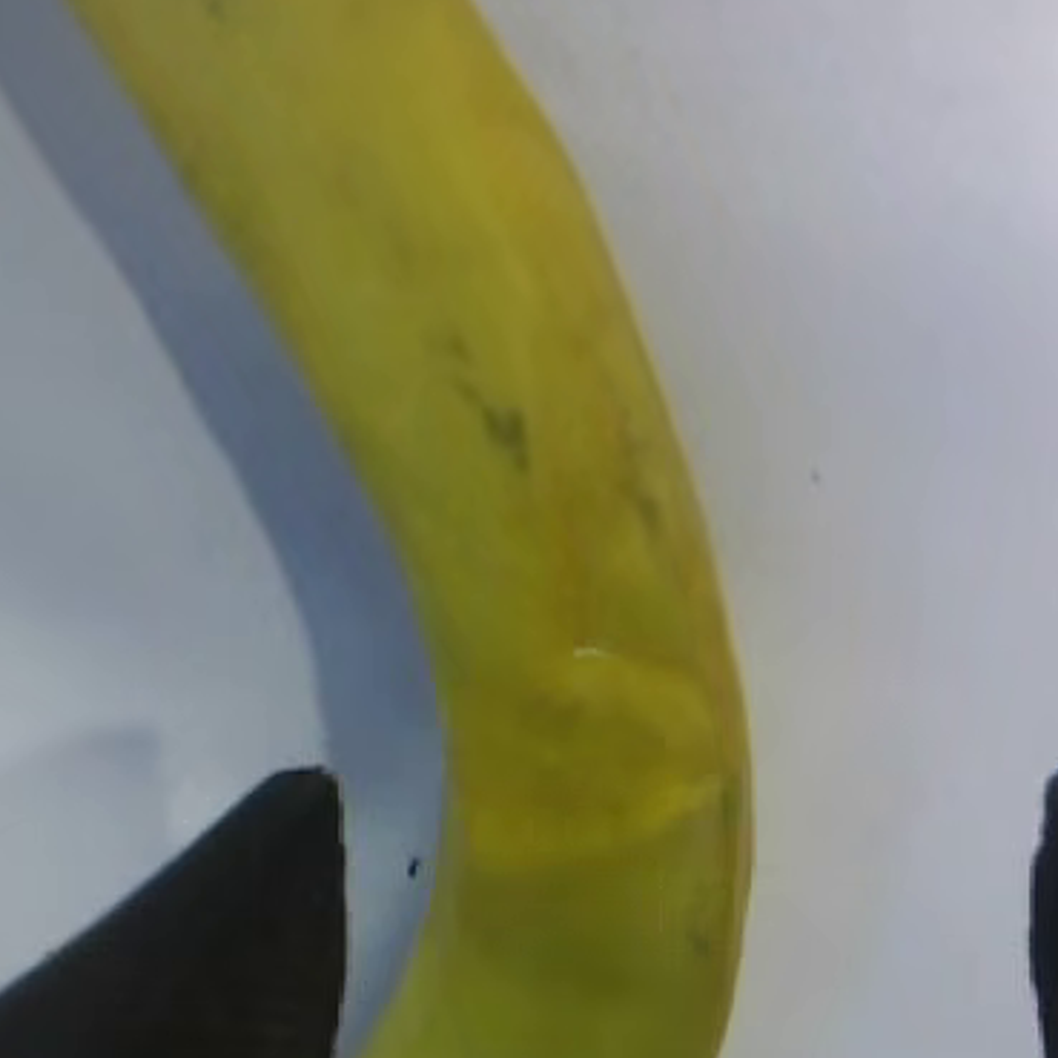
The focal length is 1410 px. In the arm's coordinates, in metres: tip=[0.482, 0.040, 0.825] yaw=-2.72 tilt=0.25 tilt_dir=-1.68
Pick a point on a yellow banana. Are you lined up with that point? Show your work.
Yellow banana: pixel (285, 21)
Going straight down, the gripper lands at: (664, 788)
Offset right in the image ≈ -0.034 m
Offset up in the image ≈ 0.071 m
Image right, in the arm's axes = (cos(yaw), sin(yaw)) = (cos(-2.72), sin(-2.72)) = (-0.912, -0.409)
Image up, in the arm's axes = (-sin(yaw), cos(yaw)) = (0.409, -0.912)
Move = offset right · image right + offset up · image up = -0.034 · (-0.912, -0.409) + 0.071 · (0.409, -0.912) = (0.060, -0.051) m
Target = tip + move = (0.482, 0.040) + (0.060, -0.051) = (0.542, -0.011) m
Distance to move = √(0.060² + (-0.051)²) = 0.079 m
Lined up (within 0.02 m)? 0.079 ≥ 0.02, so no
